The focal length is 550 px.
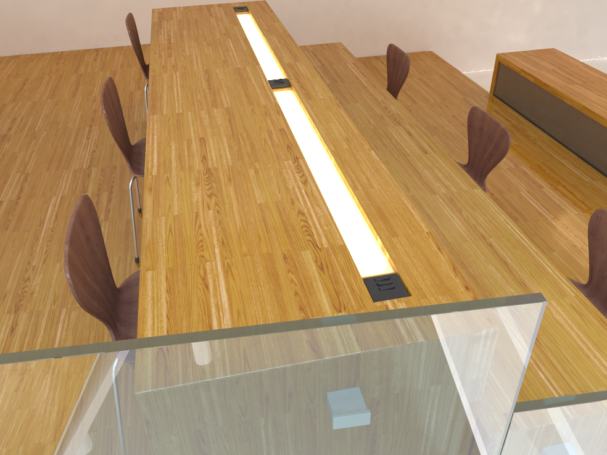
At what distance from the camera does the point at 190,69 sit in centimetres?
259

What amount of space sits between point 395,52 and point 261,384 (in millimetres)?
2998

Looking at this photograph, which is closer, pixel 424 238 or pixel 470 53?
pixel 424 238

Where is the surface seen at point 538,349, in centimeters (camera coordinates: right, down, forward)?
(65, 34, 151)

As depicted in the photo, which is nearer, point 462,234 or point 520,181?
point 462,234

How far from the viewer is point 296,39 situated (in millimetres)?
5346

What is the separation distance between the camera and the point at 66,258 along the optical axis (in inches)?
48.9

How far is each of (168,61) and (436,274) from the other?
6.36 ft

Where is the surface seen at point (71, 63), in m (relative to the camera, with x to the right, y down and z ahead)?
(-1.96, -1.39, 4.64)

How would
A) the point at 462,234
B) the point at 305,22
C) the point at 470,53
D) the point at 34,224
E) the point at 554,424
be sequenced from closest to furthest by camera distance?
the point at 554,424 → the point at 462,234 → the point at 34,224 → the point at 305,22 → the point at 470,53

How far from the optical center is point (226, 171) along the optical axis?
1755mm

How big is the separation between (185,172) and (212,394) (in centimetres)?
92

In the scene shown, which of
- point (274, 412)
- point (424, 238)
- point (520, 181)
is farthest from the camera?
point (520, 181)

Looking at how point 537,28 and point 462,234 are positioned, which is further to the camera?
point 537,28

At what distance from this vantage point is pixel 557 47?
19.7ft

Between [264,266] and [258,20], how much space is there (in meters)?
2.38

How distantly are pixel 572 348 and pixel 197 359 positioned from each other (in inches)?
43.2

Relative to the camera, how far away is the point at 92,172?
3033mm

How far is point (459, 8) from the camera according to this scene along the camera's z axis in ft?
18.1

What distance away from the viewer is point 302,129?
2.05 metres

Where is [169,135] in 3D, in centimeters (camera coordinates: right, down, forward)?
(-49, -33, 198)

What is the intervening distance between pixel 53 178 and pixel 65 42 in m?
2.50

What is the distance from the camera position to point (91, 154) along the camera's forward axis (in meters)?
3.22
